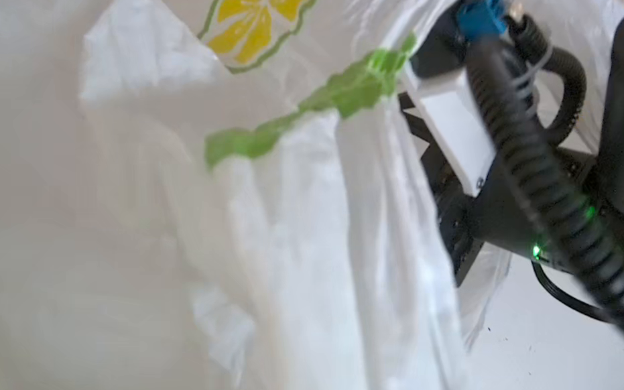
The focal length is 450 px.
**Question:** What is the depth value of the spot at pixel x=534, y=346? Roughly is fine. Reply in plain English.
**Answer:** In this image, the depth of the spot at pixel x=534, y=346 is roughly 38cm.

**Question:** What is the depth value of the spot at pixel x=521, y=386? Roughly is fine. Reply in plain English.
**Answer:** In this image, the depth of the spot at pixel x=521, y=386 is roughly 36cm.

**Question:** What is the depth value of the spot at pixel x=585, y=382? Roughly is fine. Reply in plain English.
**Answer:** In this image, the depth of the spot at pixel x=585, y=382 is roughly 38cm.

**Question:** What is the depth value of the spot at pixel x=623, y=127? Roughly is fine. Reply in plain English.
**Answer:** In this image, the depth of the spot at pixel x=623, y=127 is roughly 14cm.

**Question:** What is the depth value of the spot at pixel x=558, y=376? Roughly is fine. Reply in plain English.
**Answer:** In this image, the depth of the spot at pixel x=558, y=376 is roughly 38cm.

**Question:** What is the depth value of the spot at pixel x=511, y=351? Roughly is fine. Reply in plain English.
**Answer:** In this image, the depth of the spot at pixel x=511, y=351 is roughly 37cm.

